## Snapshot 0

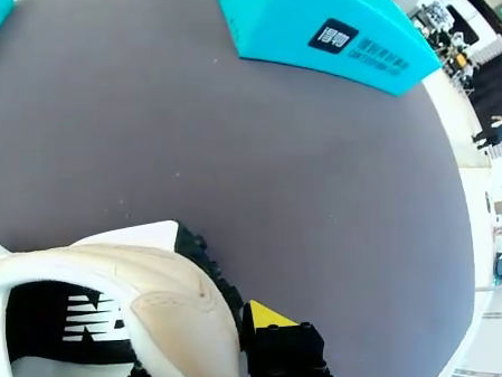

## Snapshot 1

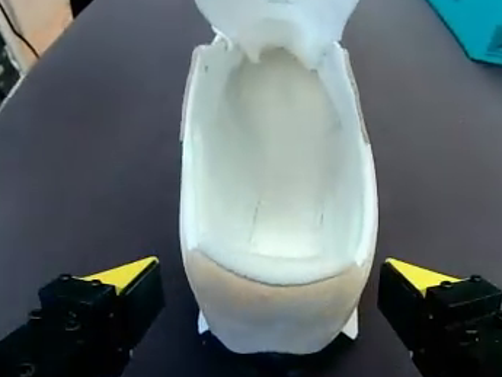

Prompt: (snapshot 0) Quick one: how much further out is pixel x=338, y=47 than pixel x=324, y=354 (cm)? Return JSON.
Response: {"answer_cm": 6.4}

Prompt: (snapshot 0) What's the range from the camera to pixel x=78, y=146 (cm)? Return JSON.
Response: {"answer_cm": 16.9}

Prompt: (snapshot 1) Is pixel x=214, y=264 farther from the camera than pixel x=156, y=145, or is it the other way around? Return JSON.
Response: {"answer": "pixel x=156, y=145"}

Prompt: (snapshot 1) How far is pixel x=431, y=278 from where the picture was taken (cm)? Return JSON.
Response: {"answer_cm": 8.4}

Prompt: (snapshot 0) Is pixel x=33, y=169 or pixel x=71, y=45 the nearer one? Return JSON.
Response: {"answer": "pixel x=33, y=169"}

